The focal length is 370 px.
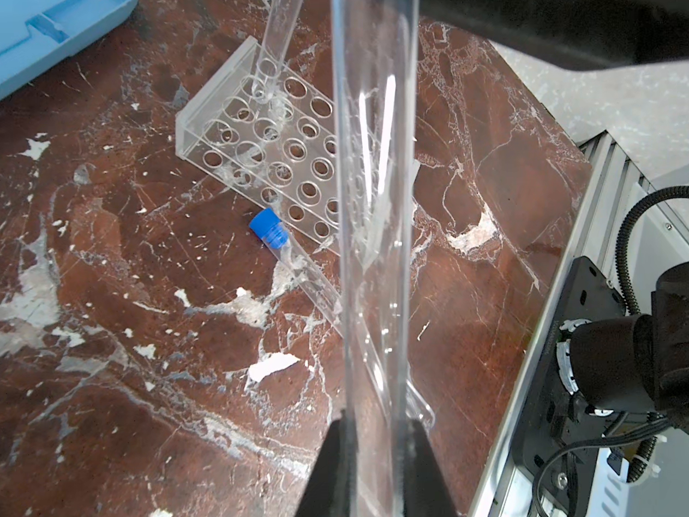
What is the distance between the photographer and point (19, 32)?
7.94 inches

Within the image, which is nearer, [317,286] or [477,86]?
[317,286]

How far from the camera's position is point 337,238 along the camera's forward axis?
24.9 cm

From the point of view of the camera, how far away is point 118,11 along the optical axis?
216 millimetres

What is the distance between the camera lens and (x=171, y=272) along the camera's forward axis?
0.677 ft

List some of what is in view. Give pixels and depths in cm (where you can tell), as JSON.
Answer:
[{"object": "marble table", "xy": [25, 358], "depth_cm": 17.6}, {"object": "loose tube", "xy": [274, 238], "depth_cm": 22.1}, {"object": "held test tube", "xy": [372, 188]}, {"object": "tilted tube", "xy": [281, 19]}, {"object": "clear rack", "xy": [265, 142]}]

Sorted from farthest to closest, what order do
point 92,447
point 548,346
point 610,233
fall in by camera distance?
1. point 610,233
2. point 548,346
3. point 92,447

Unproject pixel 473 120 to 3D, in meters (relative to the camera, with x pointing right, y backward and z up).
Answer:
(0.129, -0.346, 0.129)

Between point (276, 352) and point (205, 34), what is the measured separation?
8.08 inches

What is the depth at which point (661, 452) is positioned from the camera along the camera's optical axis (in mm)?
320

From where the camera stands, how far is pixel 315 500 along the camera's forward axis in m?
0.07

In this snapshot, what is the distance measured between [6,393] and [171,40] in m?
0.20

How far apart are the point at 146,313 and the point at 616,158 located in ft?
1.76

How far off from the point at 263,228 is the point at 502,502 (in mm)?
228

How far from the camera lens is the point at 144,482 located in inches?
7.09

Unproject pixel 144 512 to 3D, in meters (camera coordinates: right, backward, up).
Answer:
(-0.086, -0.177, -0.103)

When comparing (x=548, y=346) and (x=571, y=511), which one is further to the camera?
(x=548, y=346)

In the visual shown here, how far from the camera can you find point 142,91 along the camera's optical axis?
0.739 feet
